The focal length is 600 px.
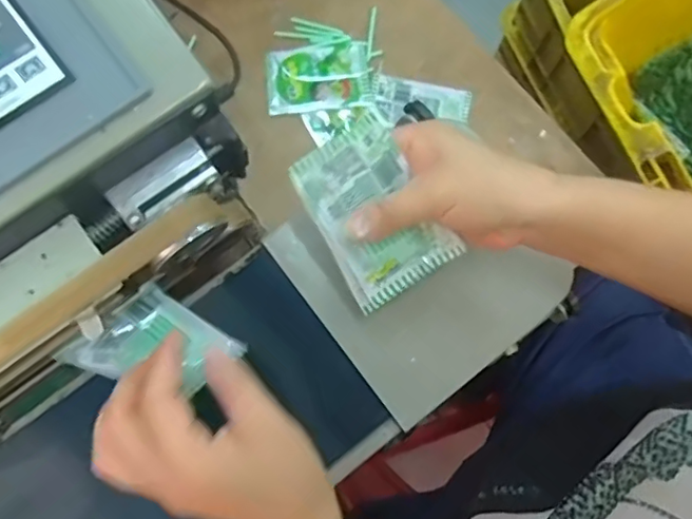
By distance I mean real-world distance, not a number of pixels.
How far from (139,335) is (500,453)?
0.323 meters

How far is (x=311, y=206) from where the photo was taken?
34.3 cm

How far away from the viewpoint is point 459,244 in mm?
357

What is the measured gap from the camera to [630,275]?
33.9 cm

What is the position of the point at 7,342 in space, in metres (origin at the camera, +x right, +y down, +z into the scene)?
(-0.160, 0.039, 0.283)

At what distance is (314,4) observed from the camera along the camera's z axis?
621 mm

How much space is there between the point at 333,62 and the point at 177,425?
0.421m

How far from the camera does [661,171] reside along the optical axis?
21.48 inches

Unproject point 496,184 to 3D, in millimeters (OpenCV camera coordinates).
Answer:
(80, -40, 318)

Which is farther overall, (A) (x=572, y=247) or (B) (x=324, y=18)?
(B) (x=324, y=18)

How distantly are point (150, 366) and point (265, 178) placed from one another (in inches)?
12.34

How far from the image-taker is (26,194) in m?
0.274

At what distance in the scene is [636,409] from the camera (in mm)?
496

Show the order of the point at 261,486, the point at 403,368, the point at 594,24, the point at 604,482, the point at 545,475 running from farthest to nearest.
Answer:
the point at 594,24 → the point at 545,475 → the point at 403,368 → the point at 261,486 → the point at 604,482

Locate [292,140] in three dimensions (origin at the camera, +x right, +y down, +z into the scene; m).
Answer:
(-0.052, -0.116, 0.586)

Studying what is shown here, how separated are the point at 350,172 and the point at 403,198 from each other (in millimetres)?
34

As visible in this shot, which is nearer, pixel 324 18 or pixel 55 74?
pixel 55 74

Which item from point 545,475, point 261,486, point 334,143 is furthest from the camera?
point 545,475

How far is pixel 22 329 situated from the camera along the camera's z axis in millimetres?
286

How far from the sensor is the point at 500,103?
0.594 m

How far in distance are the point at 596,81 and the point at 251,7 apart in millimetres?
348

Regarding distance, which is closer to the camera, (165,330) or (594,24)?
(165,330)
